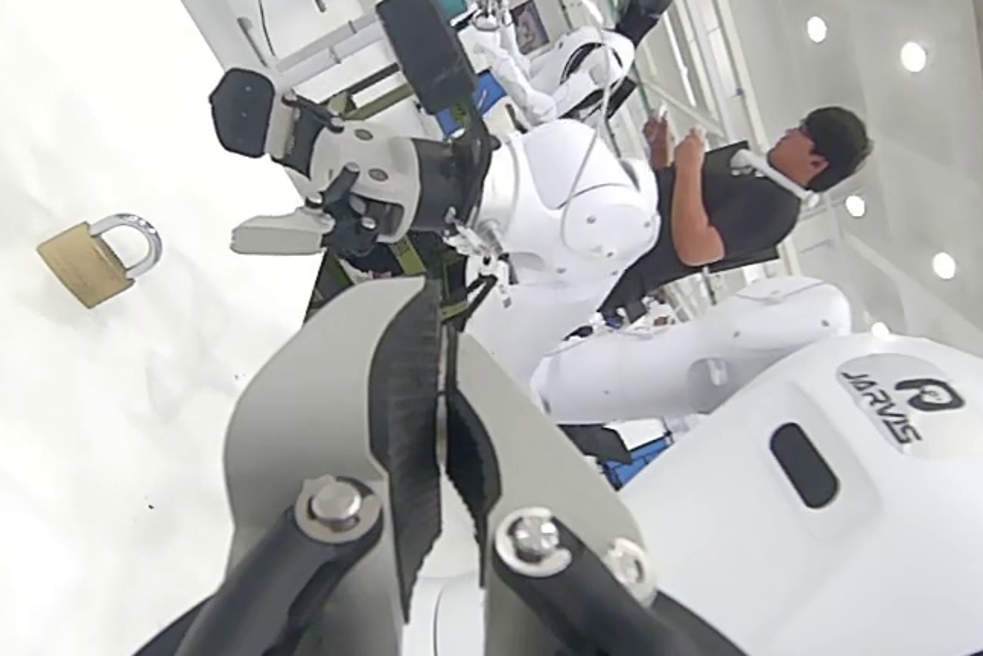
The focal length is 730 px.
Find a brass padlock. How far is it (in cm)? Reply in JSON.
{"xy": [79, 256], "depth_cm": 41.1}
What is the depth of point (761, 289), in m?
0.664
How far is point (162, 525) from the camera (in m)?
0.414
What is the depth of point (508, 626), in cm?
8.9
